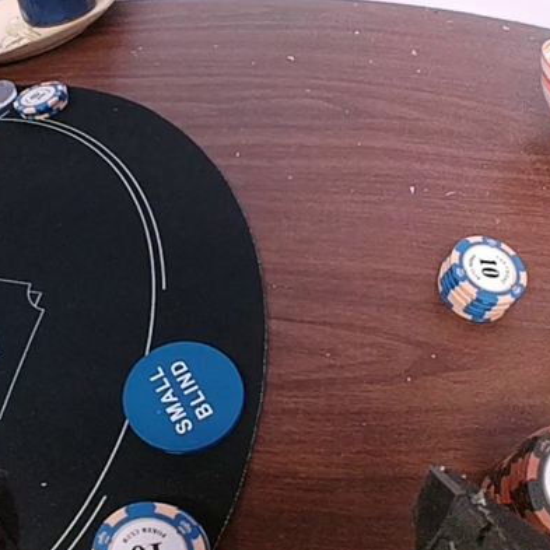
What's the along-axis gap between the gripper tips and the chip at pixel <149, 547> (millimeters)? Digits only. 25
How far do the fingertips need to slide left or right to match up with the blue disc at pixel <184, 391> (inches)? left by 0.6
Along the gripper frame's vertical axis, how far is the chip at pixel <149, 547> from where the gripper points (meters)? down by 0.060
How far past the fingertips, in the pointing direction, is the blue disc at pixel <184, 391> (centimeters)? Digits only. 8.4
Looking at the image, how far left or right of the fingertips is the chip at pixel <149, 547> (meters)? left by 0.024
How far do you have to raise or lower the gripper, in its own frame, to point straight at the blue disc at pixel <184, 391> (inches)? down by 1.5
